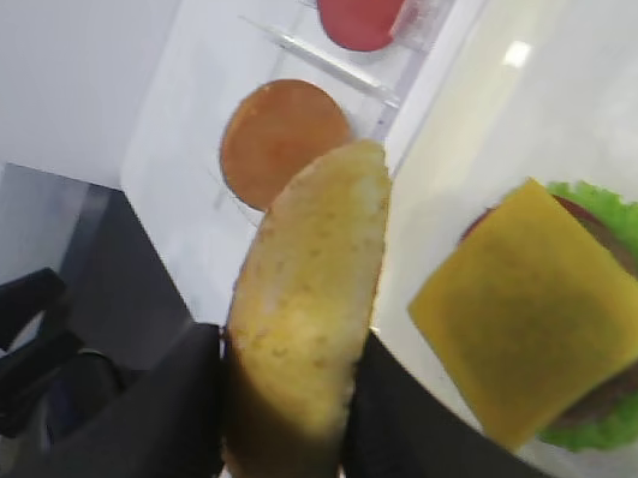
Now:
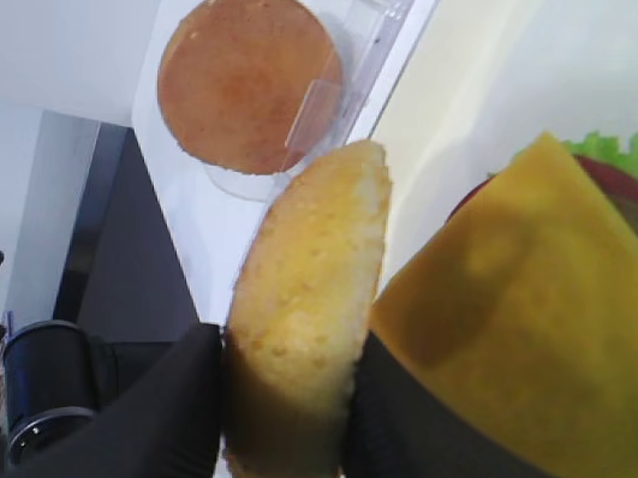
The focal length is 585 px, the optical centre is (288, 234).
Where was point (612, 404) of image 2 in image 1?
[579, 331]
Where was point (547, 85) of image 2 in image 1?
[514, 155]
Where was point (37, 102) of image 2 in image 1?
[36, 162]
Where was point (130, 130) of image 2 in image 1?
[118, 192]
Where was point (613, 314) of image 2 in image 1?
[576, 279]
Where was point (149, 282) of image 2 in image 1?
[144, 326]
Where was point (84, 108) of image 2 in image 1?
[78, 169]
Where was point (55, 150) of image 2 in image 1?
[24, 210]
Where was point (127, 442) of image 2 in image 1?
on the gripper
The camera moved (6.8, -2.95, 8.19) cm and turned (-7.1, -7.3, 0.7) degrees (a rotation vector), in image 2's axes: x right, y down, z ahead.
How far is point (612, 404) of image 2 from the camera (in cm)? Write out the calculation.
In image 1: (579, 331)
Lens distortion: small
Corrected for the turn = (579, 331) rotated by (7.1, 7.3, -0.7) degrees = (675, 258)
Parallax in y = 258 − 404 = -146 px
Pixels from centre = 258 − 234 = 24 px
Depth = (focal length × move down − pixels from centre × move ahead) ÷ parallax = (585 × (-2.95) − 24 × 8.19) ÷ (-146) = (-1725.75 − 196.56) ÷ (-146) = -1922.31 ÷ (-146) = 13.2 cm
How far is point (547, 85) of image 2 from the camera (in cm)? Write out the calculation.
In image 1: (514, 155)
Lens distortion: small
Corrected for the turn = (514, 155) rotated by (7.1, 7.3, -0.7) degrees = (611, 69)
Parallax in x = 611 − 547 = 64 px
Pixels from centre = 611 − 288 = 323 px
Depth = (focal length × move right − pixels from centre × move ahead) ÷ parallax = (585 × 6.8 − 323 × 8.19) ÷ 64 = (3978 − 2645.37) ÷ 64 = 1332.63 ÷ 64 = 20.8 cm
